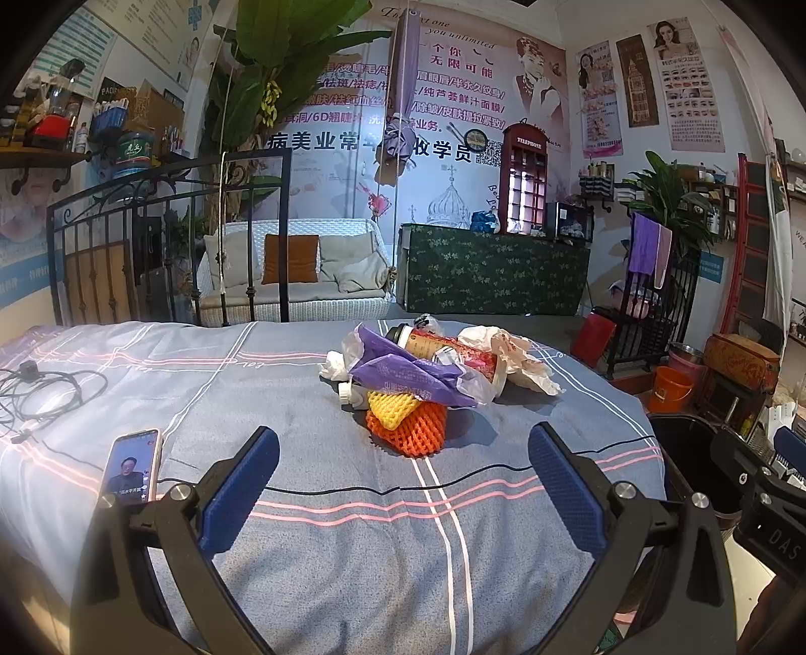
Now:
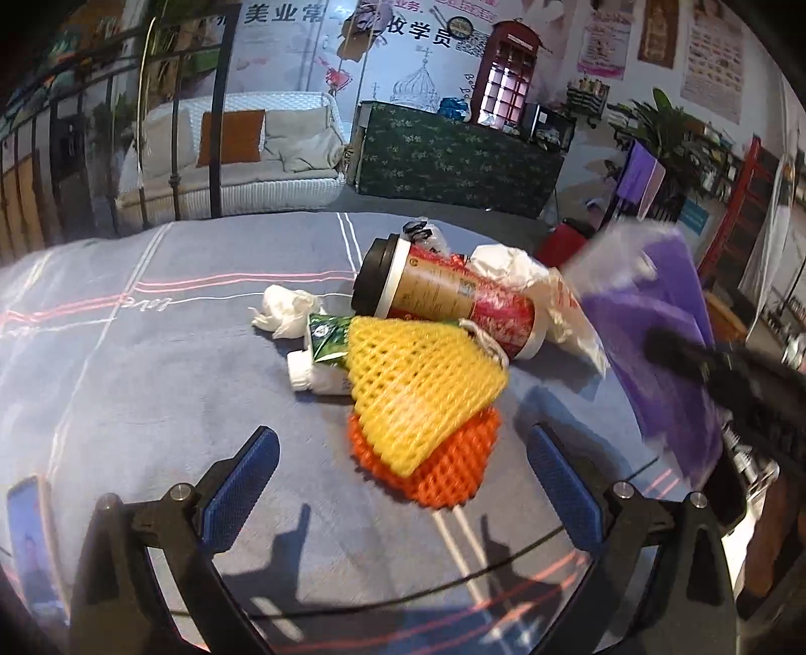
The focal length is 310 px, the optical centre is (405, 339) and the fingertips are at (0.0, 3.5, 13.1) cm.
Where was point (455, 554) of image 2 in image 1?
[420, 477]
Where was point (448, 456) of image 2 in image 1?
[419, 425]
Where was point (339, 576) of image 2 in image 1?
[347, 476]
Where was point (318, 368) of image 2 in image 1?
[355, 390]
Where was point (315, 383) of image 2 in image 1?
[353, 399]
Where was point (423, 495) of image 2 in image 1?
[405, 447]
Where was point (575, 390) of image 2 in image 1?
[532, 410]
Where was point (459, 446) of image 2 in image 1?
[425, 419]
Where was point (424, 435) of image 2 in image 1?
[399, 405]
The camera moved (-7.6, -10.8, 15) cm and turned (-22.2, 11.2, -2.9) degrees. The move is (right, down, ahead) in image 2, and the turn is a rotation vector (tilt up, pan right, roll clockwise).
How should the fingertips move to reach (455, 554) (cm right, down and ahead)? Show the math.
Match in image 1: (420, 477)
Lens distortion: too large to triangulate
Depth by eye ≈ 14.7 cm
Right of the camera ≈ 2.9 cm
Down from the camera ≈ 12.5 cm
From the fingertips = (right, down, depth) - fingertips = (2.9, 12.5, 14.7) - (0.0, 3.5, 13.1) = (2.9, 9.0, 1.6) cm
Between the fingers? no
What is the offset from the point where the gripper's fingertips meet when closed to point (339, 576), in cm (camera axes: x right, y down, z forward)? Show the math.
Match in image 1: (347, 476)
Lens distortion: too large to triangulate
Depth by eye ≈ 12.7 cm
Right of the camera ≈ -3.5 cm
Down from the camera ≈ 12.7 cm
From the fingertips = (right, down, depth) - fingertips = (-3.5, 12.7, 12.7) - (0.0, 3.5, 13.1) = (-3.5, 9.2, -0.4) cm
Between the fingers? no
